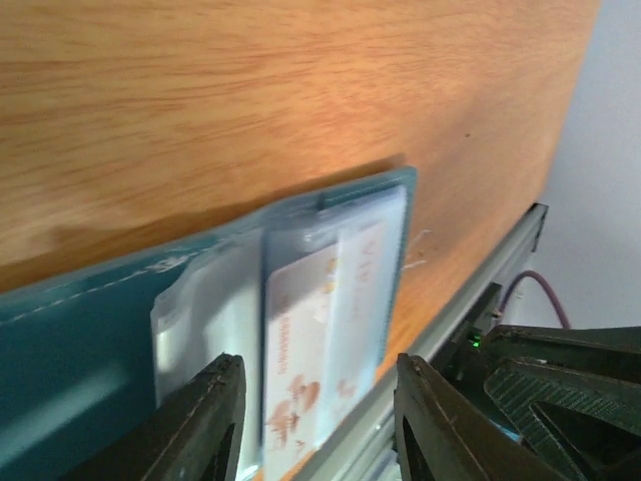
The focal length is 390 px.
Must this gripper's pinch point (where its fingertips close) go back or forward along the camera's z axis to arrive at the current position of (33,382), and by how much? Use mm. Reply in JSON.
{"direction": "back", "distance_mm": 26}

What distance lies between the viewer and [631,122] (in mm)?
443

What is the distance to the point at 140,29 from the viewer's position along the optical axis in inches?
2.71

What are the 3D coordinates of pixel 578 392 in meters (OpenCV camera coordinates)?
(0.085, 0.050, 0.126)

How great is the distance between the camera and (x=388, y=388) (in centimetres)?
25.7

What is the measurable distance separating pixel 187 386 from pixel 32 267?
0.035 m

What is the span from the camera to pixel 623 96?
438mm

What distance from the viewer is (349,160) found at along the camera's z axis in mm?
133

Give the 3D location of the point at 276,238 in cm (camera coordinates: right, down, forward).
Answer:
(-1.1, 0.0, 10.3)

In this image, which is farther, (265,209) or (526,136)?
(526,136)

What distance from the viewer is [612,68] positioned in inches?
17.06

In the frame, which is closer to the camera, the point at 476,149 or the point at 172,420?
the point at 172,420

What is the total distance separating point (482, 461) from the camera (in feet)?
0.173

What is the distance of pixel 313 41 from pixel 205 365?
8.7 centimetres

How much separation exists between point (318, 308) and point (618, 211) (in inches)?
21.10

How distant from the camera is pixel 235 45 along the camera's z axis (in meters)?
0.085

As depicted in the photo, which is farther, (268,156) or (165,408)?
(268,156)

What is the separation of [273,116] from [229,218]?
2.8 cm

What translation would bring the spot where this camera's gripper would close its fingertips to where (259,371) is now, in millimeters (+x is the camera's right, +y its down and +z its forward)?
(-17, 4, 16)

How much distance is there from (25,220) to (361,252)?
9.2 centimetres

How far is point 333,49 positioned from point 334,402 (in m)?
0.125

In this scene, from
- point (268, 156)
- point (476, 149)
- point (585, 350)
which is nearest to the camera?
point (268, 156)

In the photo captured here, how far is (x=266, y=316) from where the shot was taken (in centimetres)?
10.5

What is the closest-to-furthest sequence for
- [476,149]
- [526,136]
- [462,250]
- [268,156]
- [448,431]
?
[448,431] → [268,156] → [476,149] → [462,250] → [526,136]

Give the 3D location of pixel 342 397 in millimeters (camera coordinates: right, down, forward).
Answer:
(10, 65, 158)

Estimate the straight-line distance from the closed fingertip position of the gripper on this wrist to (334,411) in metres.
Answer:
0.070

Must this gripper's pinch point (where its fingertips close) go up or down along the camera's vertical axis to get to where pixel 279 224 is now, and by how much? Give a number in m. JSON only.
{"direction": "up", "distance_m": 0.037}
